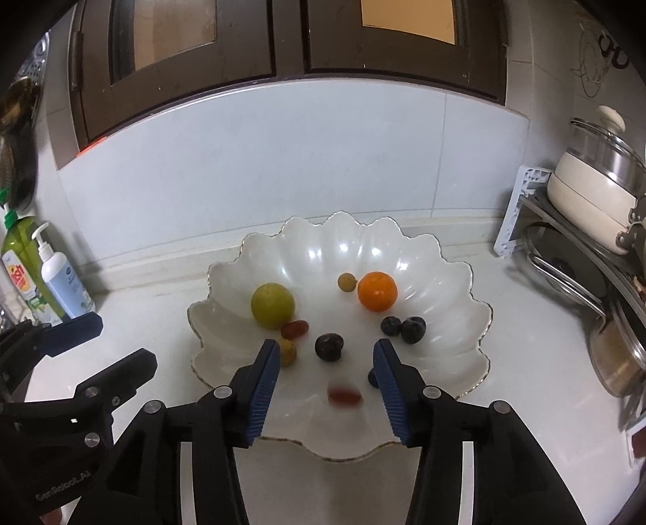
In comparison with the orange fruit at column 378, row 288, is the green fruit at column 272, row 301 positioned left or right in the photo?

left

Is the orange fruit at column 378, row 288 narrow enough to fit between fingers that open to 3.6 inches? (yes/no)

yes

